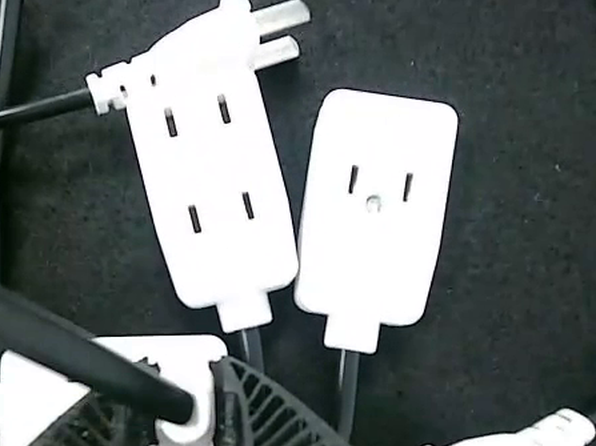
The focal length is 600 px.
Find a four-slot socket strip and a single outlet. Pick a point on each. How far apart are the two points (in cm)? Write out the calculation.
Four-slot socket strip: at (212, 201), depth ≈ 12.9 cm
Single outlet: at (378, 211), depth ≈ 13.0 cm
Offset across the image ≈ 3.5 cm
Depth offset = 13.0 - 12.9 = 0.1 cm
Total distance = sqrt(offset across the image^2 + depth offset^2) = sqrt(3.5^2 + 0.1^2) = 3.5 cm
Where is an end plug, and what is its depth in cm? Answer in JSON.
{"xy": [226, 41], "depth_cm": 13.0}
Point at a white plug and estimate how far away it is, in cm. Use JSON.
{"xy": [20, 396], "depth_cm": 12.1}
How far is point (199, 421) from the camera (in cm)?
11.9
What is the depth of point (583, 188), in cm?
14.9
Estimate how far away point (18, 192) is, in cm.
14.8
